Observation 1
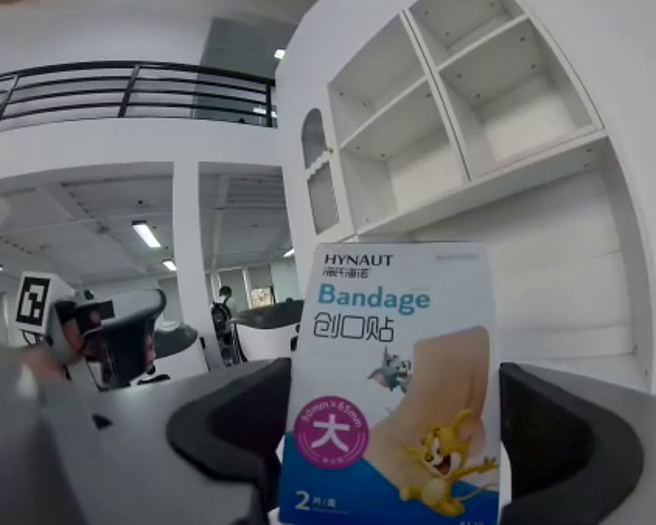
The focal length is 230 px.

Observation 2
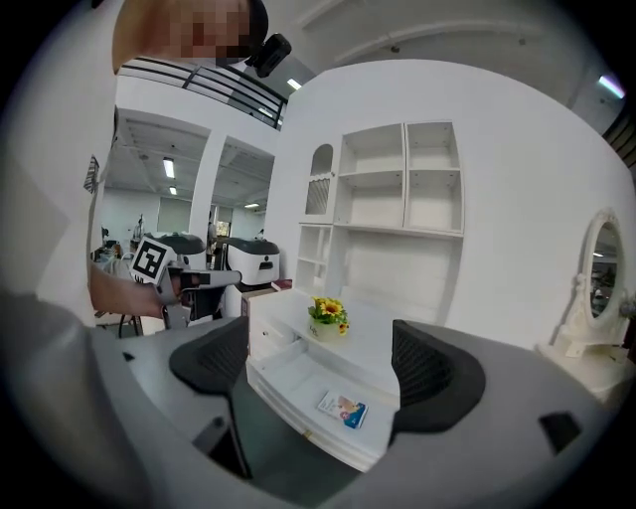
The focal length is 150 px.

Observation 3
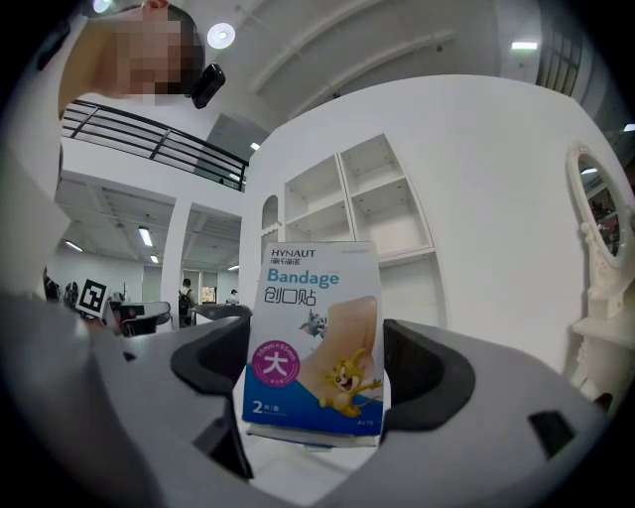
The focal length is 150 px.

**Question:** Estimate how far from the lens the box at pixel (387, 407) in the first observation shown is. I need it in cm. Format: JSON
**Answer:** {"result_cm": 7.4}

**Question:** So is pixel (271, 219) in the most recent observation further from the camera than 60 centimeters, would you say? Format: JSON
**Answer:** {"result": true}

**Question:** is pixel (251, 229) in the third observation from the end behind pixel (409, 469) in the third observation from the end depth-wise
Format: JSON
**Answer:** {"result": true}

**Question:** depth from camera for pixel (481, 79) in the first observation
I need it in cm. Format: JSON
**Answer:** {"result_cm": 43.3}

